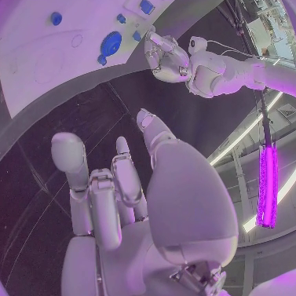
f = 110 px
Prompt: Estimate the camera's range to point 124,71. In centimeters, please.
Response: Around 45.3 cm

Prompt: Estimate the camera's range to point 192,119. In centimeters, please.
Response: Around 106.5 cm

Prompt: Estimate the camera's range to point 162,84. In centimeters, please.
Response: Around 96.8 cm

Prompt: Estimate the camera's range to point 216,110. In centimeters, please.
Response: Around 100.9 cm

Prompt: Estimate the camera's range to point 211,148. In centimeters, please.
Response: Around 114.9 cm

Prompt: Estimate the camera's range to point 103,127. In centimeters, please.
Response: Around 83.8 cm

